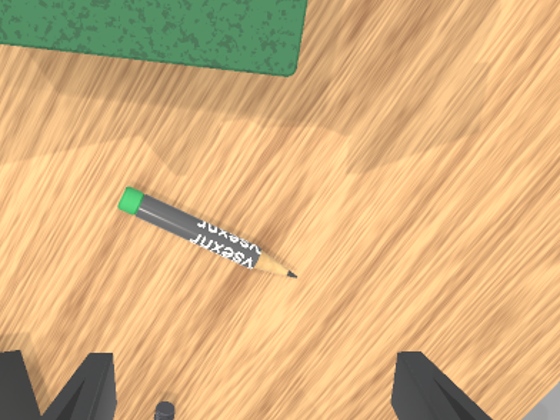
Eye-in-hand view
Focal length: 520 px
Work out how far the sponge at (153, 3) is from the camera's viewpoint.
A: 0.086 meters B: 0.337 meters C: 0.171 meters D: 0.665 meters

C

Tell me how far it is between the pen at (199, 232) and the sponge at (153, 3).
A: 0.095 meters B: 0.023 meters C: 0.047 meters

A

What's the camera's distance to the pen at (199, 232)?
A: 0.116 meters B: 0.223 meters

B

